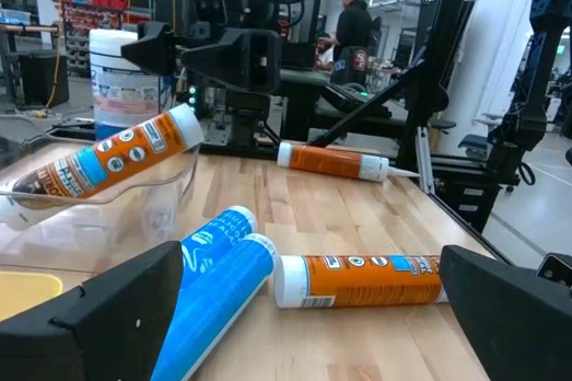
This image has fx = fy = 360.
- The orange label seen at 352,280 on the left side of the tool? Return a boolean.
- false
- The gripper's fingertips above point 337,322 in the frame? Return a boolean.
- true
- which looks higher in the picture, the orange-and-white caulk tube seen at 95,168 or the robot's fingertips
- the orange-and-white caulk tube seen at 95,168
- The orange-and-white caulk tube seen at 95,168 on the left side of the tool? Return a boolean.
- true
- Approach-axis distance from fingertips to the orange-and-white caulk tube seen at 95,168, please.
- approx. 23.2 cm
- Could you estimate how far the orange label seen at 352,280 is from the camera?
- approx. 32.2 cm
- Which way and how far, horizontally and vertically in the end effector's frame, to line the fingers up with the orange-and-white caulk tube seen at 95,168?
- left by 19.3 cm, down by 3.4 cm
